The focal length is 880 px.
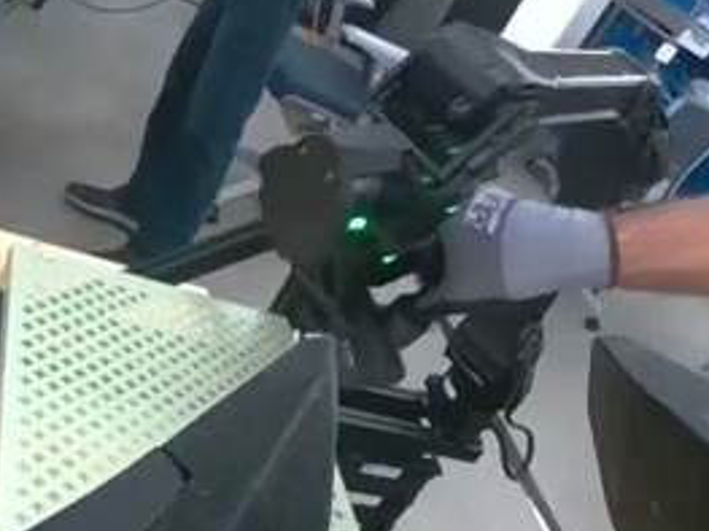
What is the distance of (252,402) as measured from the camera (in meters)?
0.09

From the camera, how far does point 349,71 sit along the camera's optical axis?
2922 mm

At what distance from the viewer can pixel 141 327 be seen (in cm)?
60.4

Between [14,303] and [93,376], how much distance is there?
0.07m

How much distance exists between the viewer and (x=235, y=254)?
695 mm

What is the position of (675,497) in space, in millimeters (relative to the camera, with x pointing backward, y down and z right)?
(-82, 22, 30)

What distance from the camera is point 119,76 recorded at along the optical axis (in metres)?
3.36

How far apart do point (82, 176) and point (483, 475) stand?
147.4 cm

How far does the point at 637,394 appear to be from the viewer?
0.09 metres

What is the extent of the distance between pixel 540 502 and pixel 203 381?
2113 millimetres

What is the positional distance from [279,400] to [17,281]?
52.7cm

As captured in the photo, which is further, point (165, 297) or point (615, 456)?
point (165, 297)

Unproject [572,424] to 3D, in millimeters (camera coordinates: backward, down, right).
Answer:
(-3030, 550, 759)

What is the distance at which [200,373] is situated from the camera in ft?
1.96

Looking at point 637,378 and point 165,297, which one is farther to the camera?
point 165,297

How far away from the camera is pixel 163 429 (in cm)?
53.4

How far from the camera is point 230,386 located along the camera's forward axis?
0.60 meters

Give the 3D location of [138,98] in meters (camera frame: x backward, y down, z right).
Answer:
(-3.293, -0.631, -0.808)

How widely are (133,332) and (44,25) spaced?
313.0cm

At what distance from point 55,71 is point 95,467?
290.0 cm
